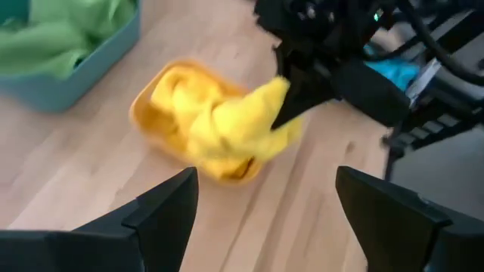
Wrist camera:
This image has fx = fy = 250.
how far forward must the claw go to be level with the towel at column 228, row 122
No need to be exact. Write numbers in words.
One hundred thirty-three millimetres.
Please say whether the towel at column 228, row 122 lies to the right of the robot's hand. Return a boolean.
False
